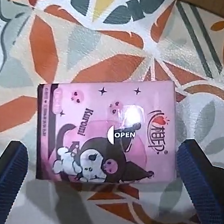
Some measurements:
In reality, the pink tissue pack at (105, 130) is 6.9 centimeters wide.
